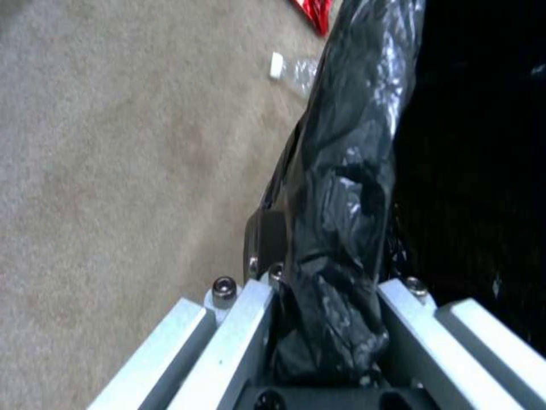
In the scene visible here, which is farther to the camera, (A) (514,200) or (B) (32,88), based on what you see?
(B) (32,88)

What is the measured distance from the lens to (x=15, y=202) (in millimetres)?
359

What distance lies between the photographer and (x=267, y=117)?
49.9cm

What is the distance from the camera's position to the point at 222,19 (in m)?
0.503

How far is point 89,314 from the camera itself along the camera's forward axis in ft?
1.197

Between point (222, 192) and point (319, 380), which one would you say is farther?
point (222, 192)

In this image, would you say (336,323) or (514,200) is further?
(514,200)

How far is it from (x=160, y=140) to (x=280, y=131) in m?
0.203

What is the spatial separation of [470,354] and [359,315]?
0.092ft

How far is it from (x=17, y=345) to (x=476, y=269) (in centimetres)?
48.8

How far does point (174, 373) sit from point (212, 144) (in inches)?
16.27

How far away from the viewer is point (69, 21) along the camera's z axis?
41.8cm

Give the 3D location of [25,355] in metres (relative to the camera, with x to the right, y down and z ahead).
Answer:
(-0.303, 0.140, 0.336)

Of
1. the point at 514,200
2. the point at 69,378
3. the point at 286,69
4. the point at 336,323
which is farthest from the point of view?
the point at 286,69

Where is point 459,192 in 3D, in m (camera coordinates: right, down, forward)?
(0.140, -0.006, 0.209)

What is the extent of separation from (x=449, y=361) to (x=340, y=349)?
23mm

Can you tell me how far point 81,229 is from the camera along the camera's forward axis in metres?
0.378

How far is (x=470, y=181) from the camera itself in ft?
0.670

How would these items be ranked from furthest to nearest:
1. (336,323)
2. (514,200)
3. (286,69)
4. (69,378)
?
(286,69) → (69,378) → (514,200) → (336,323)

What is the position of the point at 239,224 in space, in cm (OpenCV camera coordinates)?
(-5.5, 2.6, 45.1)

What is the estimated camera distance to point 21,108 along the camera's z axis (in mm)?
378

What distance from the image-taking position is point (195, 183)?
0.438 m

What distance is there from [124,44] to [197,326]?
47.5 centimetres
